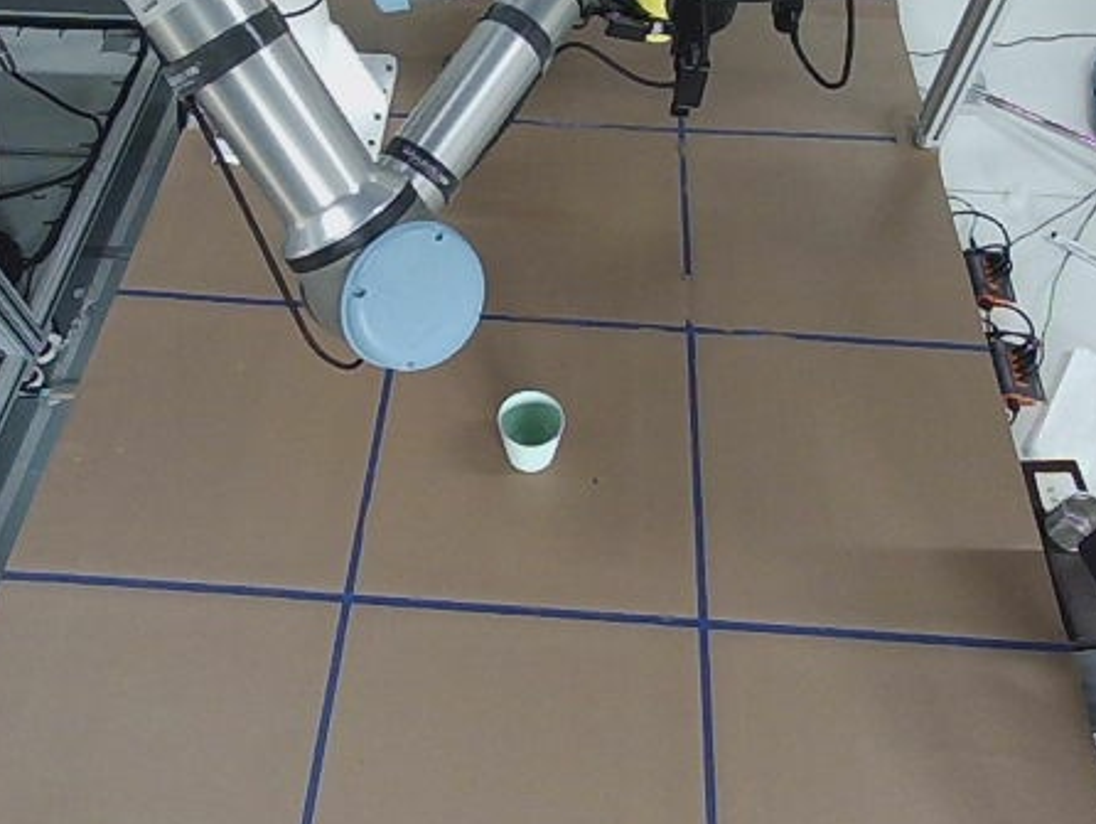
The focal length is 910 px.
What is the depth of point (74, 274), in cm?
227.8
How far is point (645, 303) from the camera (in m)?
1.26
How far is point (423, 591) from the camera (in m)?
1.03
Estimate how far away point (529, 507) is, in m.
1.09
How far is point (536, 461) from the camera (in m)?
1.10
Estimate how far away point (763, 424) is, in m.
1.15
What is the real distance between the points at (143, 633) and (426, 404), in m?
0.42
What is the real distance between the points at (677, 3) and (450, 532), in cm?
63.5
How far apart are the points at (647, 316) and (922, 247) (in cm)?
42.9
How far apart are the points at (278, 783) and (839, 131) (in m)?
1.23
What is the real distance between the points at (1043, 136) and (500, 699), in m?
1.37
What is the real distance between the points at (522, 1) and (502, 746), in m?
0.74
